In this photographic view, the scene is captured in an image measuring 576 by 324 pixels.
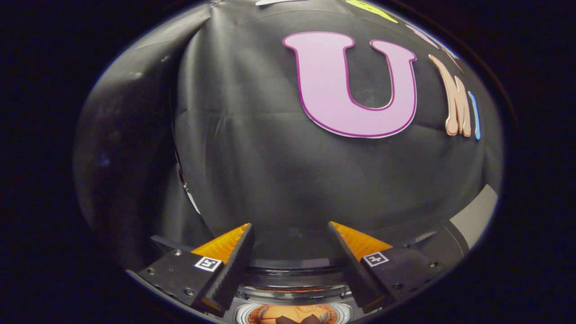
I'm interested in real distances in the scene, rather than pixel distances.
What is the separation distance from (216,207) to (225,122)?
0.198 m

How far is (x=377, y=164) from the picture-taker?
0.980ft

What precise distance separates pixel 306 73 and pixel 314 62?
0.115ft

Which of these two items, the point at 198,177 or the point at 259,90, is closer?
the point at 198,177

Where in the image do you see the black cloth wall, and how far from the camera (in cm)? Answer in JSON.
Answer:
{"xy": [270, 171], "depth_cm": 31.6}

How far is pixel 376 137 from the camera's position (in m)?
0.272

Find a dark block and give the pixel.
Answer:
(443, 247)

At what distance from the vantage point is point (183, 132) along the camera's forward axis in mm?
205

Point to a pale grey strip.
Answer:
(477,216)

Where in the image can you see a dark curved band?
[293,263]

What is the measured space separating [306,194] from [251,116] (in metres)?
0.231

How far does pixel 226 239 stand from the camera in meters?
0.103

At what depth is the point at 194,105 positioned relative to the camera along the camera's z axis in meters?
0.193

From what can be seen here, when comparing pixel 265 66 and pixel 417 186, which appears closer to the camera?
pixel 265 66

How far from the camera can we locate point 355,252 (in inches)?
3.20

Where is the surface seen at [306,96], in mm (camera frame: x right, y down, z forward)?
(29, -162, 261)

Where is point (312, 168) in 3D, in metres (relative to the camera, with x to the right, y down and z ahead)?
(0.046, 0.002, 0.314)

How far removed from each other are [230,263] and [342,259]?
0.263 feet

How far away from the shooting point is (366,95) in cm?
23.9

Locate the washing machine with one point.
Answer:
[293, 294]

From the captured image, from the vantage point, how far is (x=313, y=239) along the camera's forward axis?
0.385 meters
